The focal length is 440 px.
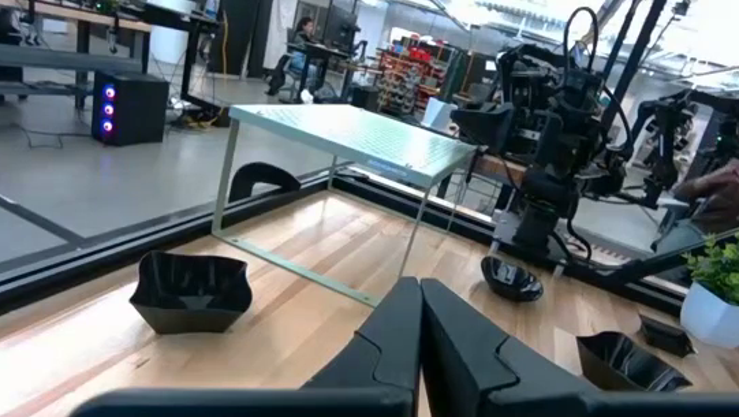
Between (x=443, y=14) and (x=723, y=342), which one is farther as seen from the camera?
(x=443, y=14)

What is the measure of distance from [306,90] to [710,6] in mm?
3461

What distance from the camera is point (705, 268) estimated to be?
0.60 m

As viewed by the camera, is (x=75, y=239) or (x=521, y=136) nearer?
(x=521, y=136)

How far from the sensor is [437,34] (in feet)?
14.02

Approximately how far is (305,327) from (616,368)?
1.072 ft

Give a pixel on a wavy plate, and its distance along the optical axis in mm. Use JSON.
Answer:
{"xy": [190, 293], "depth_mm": 400}

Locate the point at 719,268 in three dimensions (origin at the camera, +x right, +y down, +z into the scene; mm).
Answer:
(478, 82, 580)

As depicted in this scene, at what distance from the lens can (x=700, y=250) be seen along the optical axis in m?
0.63

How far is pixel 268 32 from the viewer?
4.31 meters

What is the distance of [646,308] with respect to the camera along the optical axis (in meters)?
0.67

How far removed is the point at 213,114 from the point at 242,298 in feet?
14.42

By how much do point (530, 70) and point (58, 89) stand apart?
12.865ft

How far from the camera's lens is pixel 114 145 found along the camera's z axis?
3.35m

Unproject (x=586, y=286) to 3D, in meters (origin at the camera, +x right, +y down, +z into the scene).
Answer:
(0.348, 0.124, 0.689)

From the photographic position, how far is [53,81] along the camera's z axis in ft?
11.99

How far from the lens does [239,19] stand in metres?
4.22

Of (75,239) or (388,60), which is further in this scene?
(388,60)
